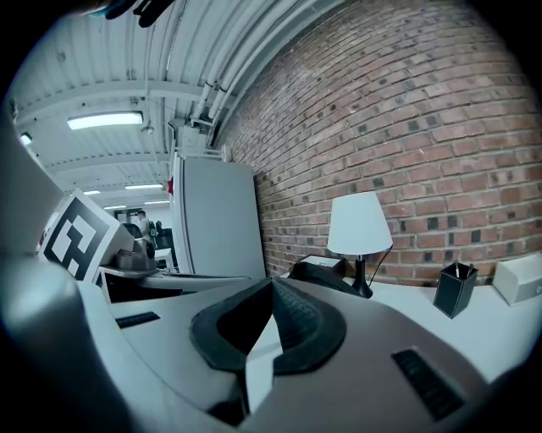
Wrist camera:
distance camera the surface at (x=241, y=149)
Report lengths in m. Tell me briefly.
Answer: The range from the camera to the surface at (x=241, y=149) is 1.212 metres.
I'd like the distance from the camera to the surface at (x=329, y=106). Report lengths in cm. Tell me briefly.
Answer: The camera sees the surface at (x=329, y=106) at a depth of 49.1 centimetres.
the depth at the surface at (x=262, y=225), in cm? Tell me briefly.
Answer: Relative to the camera, the surface at (x=262, y=225) sits at a depth of 102.9 centimetres.
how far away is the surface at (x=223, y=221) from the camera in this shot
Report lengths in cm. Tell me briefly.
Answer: The distance between the lens and the surface at (x=223, y=221) is 78.2 centimetres.
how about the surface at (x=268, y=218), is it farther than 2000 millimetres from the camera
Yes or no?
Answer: No
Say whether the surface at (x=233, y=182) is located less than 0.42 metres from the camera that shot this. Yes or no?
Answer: No
